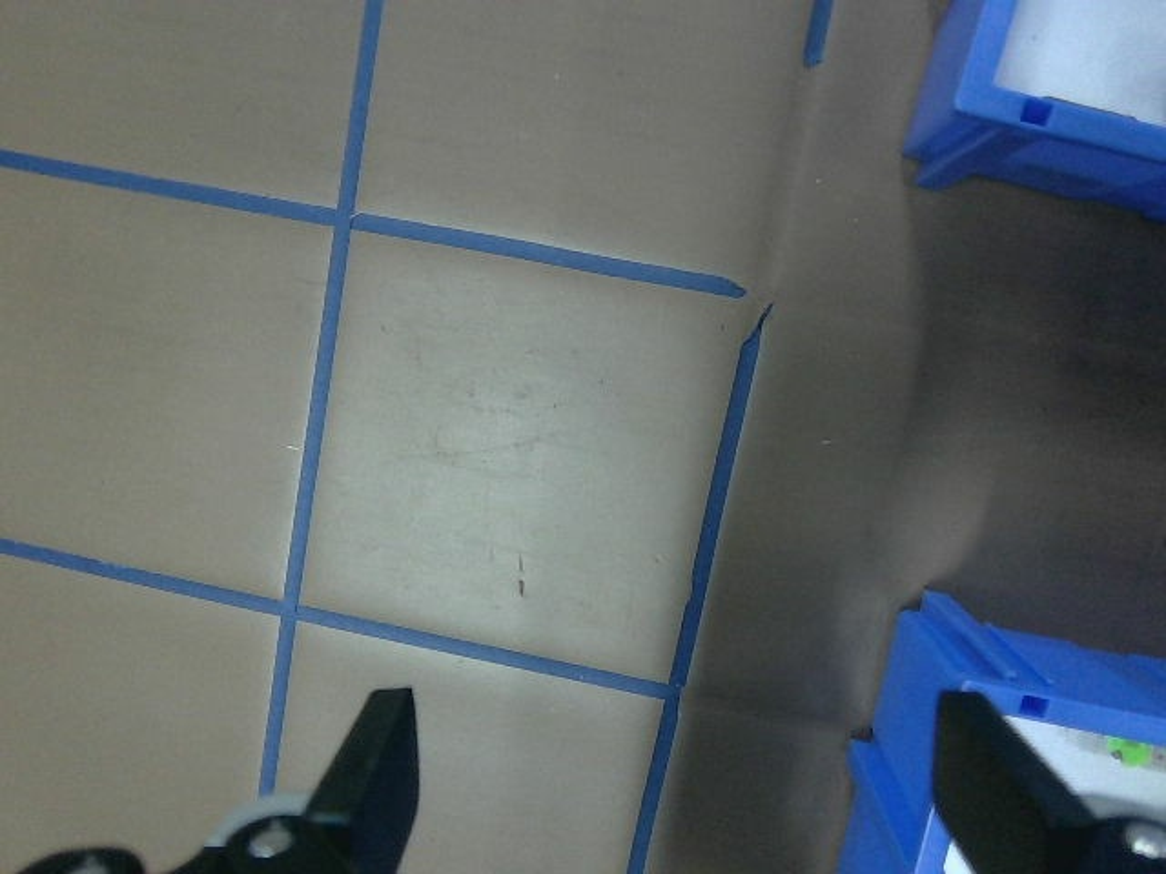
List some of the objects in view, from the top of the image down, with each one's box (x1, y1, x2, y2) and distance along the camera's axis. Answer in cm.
blue plastic bin: [905, 0, 1166, 220], 34.3 cm
blue plastic bin: [838, 594, 1166, 874], 40.9 cm
green object: [1108, 737, 1153, 768], 41.7 cm

